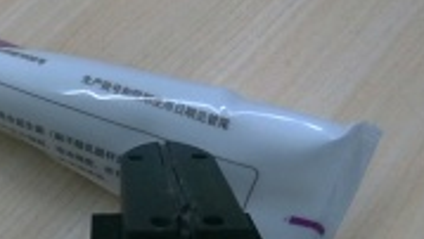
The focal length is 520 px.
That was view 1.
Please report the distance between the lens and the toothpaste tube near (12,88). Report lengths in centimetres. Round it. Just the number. 12
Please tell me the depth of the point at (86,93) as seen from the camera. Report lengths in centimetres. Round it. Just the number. 12
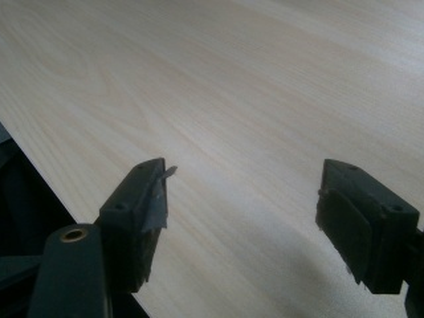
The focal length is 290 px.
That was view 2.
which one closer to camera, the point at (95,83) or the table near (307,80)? table near (307,80)
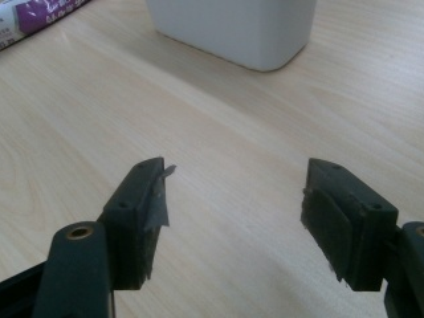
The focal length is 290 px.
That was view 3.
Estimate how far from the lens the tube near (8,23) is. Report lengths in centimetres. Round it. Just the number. 28
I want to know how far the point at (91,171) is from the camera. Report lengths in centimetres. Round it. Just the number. 19
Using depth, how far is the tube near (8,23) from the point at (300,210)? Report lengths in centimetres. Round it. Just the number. 33
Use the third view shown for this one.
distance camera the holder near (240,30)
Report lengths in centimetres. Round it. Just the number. 20
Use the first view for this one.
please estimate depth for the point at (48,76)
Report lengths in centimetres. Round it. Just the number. 12
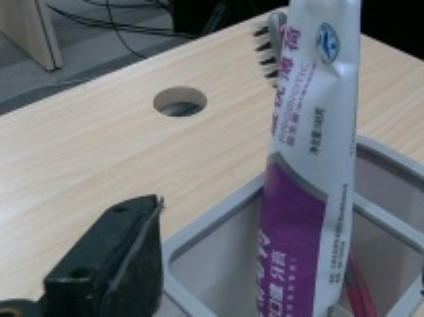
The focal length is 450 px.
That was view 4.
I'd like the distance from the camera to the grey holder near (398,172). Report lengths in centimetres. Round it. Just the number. 19
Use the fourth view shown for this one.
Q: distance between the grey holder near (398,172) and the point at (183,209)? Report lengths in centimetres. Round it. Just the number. 17
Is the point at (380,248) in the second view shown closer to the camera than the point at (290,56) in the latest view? yes
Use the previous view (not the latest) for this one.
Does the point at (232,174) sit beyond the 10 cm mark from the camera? yes
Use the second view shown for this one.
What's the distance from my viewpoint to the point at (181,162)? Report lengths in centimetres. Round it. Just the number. 16
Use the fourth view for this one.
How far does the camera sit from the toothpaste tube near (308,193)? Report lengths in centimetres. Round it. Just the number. 16
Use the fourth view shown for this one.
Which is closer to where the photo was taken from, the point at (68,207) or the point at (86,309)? point at (86,309)
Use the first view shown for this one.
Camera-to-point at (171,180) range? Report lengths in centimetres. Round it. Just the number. 9
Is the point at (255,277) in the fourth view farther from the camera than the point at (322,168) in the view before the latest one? yes
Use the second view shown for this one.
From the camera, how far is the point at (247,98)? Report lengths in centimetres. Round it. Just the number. 18
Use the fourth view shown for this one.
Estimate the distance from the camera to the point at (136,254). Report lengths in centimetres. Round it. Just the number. 8
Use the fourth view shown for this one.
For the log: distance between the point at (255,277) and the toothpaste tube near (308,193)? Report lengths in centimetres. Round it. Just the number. 6
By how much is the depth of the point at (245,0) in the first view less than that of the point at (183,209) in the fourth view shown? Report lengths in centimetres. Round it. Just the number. 16
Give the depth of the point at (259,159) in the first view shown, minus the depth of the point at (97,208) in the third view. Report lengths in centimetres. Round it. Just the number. -8
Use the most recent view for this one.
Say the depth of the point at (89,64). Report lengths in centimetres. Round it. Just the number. 171
